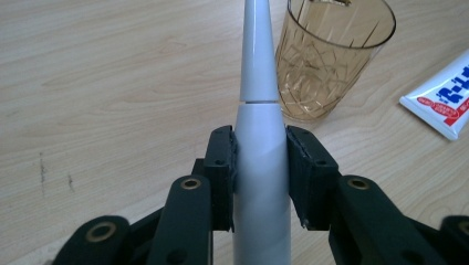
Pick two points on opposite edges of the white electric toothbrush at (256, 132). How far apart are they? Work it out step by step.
Physical size ~ 2.0 cm
Opposite edges: (235, 132), (284, 132)
Apparent size = 284 - 235 = 49 px
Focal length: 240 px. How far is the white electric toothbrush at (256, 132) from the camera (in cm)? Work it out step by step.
Distance from the camera = focal length * physical size / apparent size = 240 * 2.0 / 49 = 9.8 cm
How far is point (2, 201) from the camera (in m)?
0.19
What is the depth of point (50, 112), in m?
0.23
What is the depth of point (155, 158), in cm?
21.7
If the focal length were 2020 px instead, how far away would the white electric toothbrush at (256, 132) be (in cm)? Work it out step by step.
Distance from the camera = focal length * physical size / apparent size = 2020 * 2.0 / 49 = 82.4 cm
